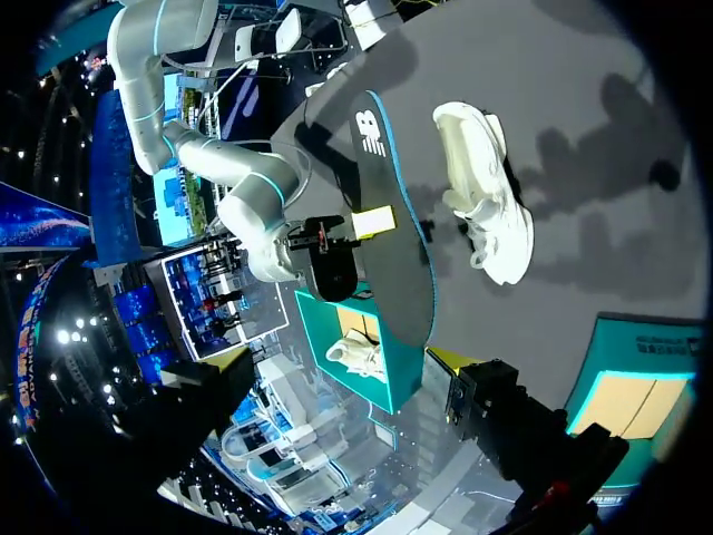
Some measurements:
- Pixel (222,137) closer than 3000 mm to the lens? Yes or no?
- yes
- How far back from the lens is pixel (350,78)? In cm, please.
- 46.4 cm
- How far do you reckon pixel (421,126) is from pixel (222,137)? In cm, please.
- 233.1 cm
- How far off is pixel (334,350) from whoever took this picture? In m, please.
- 0.716 m
